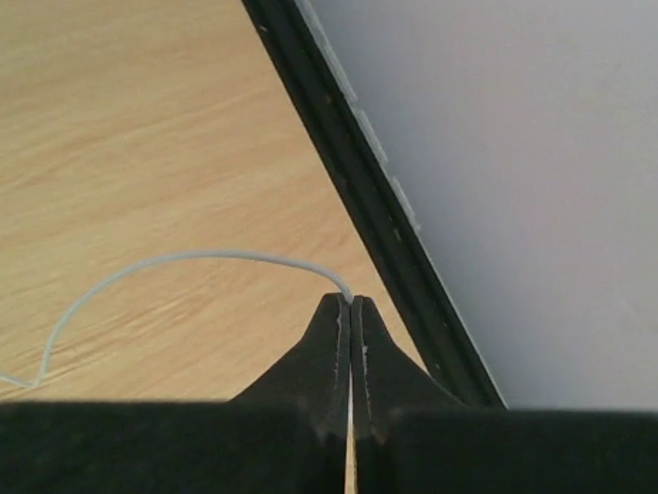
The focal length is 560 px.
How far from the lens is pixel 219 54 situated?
426mm

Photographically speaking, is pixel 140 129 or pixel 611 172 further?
pixel 140 129

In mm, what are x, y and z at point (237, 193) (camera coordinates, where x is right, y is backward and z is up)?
(-65, -410, 39)

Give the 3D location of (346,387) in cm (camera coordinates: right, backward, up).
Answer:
(0.3, -8.7, -2.2)

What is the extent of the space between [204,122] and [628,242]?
11.66 inches

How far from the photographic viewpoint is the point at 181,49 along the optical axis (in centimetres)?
41.8

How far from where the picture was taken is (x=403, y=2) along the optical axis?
0.399 m

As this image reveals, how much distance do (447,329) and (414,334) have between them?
0.129 feet

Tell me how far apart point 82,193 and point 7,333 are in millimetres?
97

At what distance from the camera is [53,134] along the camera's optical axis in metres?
0.379

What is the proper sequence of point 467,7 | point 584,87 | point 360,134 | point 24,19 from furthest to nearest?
point 360,134 > point 24,19 > point 467,7 > point 584,87

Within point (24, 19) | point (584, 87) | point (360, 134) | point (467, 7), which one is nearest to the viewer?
point (584, 87)

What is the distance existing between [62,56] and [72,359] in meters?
0.203

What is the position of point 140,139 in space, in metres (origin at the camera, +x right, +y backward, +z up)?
(-0.130, -0.396, 0.075)

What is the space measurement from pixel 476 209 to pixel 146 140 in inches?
9.66

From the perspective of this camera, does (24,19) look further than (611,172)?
Yes

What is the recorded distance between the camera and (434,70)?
0.401 meters

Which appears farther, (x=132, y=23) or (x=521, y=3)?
(x=132, y=23)

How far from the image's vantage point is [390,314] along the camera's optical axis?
0.429 meters

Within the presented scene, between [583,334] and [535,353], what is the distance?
0.191 feet

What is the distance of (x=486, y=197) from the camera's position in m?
0.410

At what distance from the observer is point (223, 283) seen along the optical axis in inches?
15.53

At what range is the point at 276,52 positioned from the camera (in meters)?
0.463
